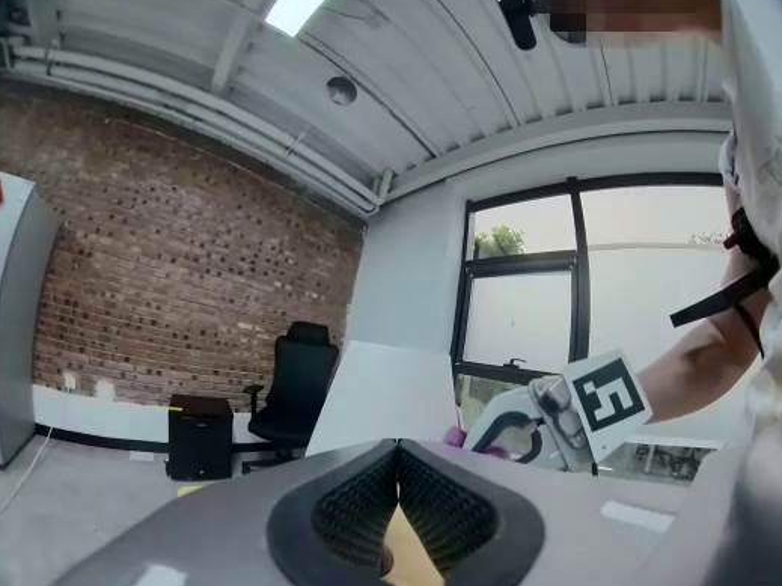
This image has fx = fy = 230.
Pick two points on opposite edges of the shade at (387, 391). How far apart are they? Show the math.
Actual size ≈ 15.3 cm
Endpoints: (328, 398), (452, 384)
Apparent size = √((452 - 328)² + (398 - 384)²) = 125 px
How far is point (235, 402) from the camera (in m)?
1.613
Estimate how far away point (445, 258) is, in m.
1.755
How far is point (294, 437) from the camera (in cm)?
124.6
